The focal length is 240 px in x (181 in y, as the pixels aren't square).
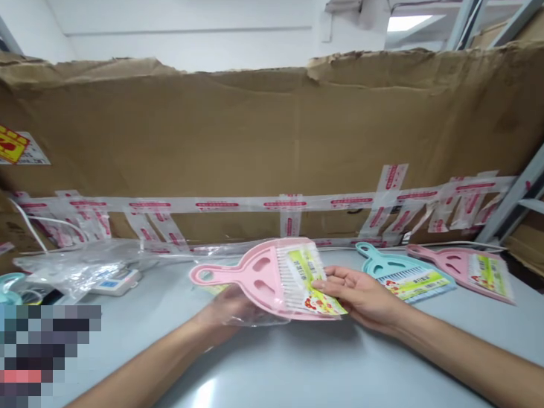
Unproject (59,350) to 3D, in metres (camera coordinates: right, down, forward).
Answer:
(-0.361, 0.330, 0.374)

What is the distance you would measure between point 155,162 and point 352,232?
45.5cm

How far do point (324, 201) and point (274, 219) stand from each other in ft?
0.389

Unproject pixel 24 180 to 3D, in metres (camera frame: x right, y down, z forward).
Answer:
(-0.468, -0.056, 0.470)

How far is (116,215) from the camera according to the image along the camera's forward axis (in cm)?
50.4

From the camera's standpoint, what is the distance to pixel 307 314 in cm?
28.4

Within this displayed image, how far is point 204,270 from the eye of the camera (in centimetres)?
31.9

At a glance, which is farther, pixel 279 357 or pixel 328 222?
pixel 328 222

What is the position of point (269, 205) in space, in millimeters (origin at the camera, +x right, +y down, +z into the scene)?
(-4, 5, 471)

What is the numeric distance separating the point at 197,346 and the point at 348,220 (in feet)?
1.332

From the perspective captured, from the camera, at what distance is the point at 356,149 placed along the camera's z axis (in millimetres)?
413

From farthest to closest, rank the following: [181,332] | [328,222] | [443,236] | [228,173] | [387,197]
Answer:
[443,236] → [328,222] → [387,197] → [228,173] → [181,332]

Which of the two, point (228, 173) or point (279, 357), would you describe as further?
point (228, 173)

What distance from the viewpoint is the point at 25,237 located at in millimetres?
541

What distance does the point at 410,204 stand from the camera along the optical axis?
482 millimetres

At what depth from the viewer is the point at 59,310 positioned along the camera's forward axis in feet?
1.251

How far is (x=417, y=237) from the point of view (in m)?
0.577

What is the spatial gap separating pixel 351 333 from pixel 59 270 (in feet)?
1.865

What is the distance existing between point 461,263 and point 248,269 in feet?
1.545

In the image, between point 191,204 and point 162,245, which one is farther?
point 162,245

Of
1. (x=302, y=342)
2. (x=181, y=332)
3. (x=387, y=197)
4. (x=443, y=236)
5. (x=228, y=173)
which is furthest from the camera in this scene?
(x=443, y=236)

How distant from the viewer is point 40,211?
508 mm

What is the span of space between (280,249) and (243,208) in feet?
0.501
